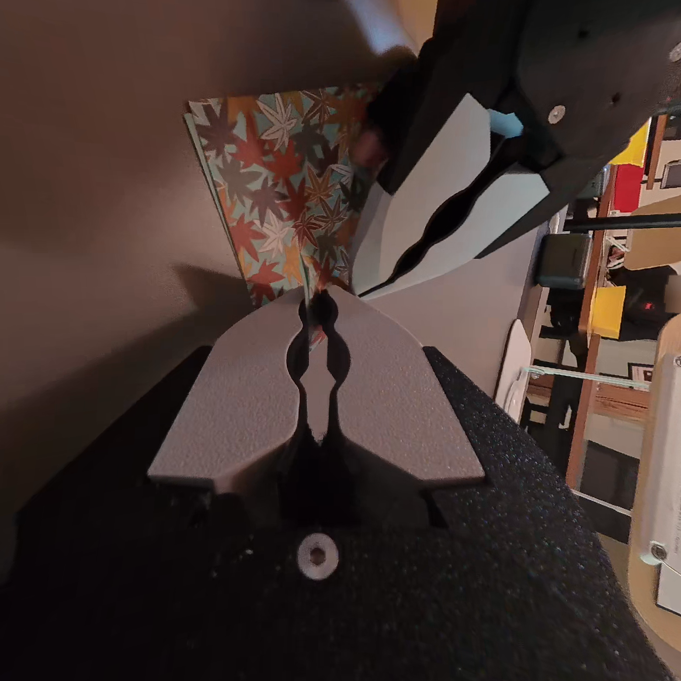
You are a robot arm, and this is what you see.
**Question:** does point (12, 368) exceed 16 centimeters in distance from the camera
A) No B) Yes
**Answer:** A) No

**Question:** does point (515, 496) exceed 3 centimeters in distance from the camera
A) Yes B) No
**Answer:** A) Yes

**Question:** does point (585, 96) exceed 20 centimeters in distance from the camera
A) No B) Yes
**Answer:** A) No

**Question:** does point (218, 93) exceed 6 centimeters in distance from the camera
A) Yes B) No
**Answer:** A) Yes

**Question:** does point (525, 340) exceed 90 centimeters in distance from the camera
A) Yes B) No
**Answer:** B) No

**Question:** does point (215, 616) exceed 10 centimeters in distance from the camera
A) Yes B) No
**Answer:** B) No

